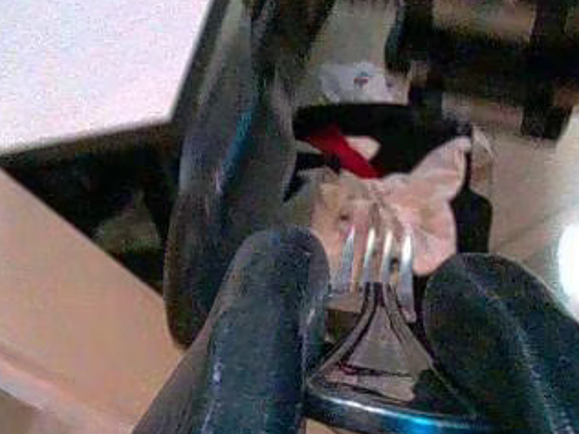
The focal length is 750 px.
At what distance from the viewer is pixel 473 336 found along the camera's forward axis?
84mm

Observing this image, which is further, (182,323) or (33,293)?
(33,293)

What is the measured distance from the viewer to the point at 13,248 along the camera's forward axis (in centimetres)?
44.7

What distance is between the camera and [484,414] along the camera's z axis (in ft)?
0.254

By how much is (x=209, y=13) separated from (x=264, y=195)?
31.1cm

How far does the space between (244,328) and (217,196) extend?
60 millimetres

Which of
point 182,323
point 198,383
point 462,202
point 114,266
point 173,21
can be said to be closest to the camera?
point 198,383

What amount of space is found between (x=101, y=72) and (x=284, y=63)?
327 millimetres

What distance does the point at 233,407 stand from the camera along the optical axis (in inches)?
2.56

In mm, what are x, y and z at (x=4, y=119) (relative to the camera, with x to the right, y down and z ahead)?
(-177, -61, 472)

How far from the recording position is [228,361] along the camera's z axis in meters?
0.070

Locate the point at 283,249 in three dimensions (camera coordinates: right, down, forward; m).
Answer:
(-0.001, 0.004, 0.093)

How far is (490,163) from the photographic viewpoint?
1.069 m

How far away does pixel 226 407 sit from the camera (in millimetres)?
65

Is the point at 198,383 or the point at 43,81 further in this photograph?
the point at 43,81

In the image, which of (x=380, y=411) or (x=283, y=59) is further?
(x=283, y=59)

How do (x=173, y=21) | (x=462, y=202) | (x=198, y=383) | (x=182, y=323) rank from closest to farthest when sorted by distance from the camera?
(x=198, y=383) < (x=182, y=323) < (x=173, y=21) < (x=462, y=202)

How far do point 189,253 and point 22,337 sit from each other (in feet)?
1.159

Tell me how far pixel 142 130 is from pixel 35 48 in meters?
0.146

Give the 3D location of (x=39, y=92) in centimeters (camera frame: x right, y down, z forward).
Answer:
(-15.5, -7.8, 47.0)

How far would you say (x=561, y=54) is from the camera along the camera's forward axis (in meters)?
0.139

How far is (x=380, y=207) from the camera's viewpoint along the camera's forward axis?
0.888 metres

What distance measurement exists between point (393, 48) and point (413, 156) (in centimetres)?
81.5
